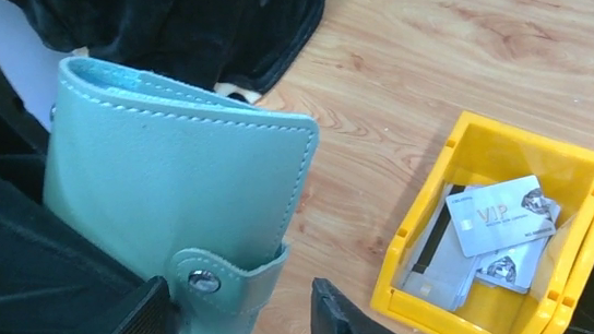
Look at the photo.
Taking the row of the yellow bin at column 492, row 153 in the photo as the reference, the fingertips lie below it.
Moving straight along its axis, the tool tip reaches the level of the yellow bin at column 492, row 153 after 23.6cm.
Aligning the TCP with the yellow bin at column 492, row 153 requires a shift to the right.
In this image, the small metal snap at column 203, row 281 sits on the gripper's left.
